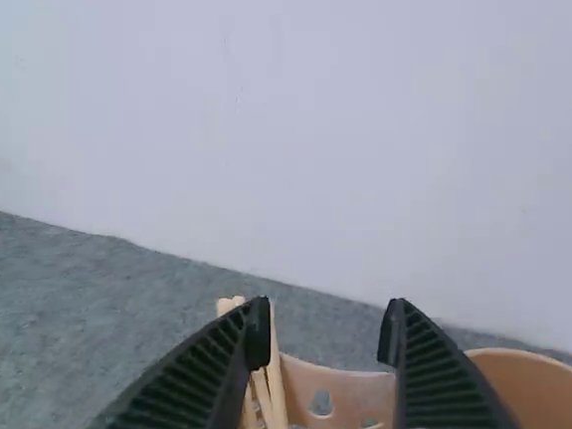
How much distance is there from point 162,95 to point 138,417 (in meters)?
0.378

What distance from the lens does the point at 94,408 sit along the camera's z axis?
1.082 ft

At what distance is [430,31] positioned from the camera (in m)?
0.334

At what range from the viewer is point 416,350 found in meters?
0.100

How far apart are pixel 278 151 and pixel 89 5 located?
20.6 cm

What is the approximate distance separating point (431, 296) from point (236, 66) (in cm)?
27.9

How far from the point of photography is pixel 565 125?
0.334 metres

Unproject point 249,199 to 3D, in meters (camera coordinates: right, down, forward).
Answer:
(-0.036, -0.015, 0.442)

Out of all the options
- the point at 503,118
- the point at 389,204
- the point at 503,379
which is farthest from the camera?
the point at 389,204

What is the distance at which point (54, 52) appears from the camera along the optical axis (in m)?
0.434

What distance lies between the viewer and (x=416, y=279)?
0.426 m

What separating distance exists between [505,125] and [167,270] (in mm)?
342

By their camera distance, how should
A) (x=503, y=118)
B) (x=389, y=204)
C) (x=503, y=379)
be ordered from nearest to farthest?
(x=503, y=379) < (x=503, y=118) < (x=389, y=204)

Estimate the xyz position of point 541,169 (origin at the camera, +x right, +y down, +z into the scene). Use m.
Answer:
(0.205, -0.036, 0.352)

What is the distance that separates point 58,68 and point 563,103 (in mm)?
440

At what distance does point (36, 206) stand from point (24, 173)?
40 millimetres

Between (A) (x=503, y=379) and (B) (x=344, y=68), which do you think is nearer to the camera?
(A) (x=503, y=379)

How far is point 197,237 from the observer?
480 mm

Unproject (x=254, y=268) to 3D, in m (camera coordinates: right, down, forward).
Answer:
(-0.034, 0.057, 0.475)

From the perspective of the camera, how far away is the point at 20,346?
1.219 ft

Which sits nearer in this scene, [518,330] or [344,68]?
[344,68]

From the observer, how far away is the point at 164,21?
0.390m
